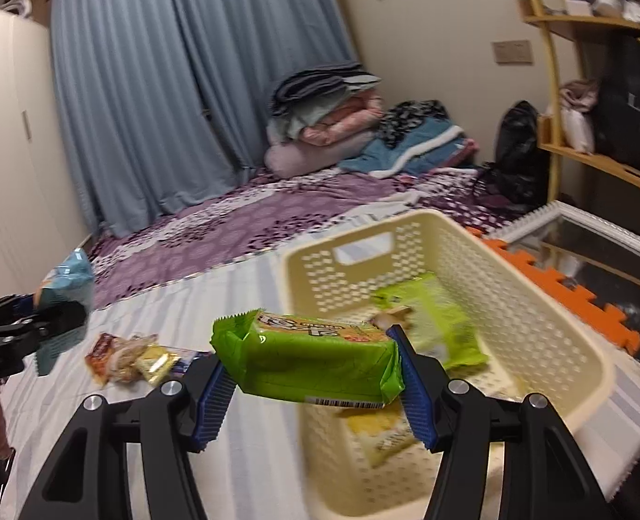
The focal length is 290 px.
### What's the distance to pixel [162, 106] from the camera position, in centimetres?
122.0

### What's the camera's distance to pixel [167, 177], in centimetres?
141.8

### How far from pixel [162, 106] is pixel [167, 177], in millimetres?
410

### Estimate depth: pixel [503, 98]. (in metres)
0.775

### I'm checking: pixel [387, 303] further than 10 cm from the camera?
yes

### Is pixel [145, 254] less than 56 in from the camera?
yes

